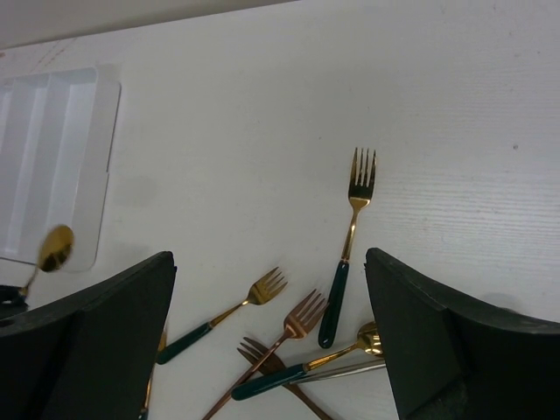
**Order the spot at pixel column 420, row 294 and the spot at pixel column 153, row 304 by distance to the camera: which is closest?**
spot at pixel column 420, row 294

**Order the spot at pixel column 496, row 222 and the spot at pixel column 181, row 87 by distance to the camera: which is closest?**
spot at pixel column 496, row 222

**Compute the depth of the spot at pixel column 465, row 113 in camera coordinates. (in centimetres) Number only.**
31.0

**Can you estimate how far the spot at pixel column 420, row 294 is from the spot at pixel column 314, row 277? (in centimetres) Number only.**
25.4

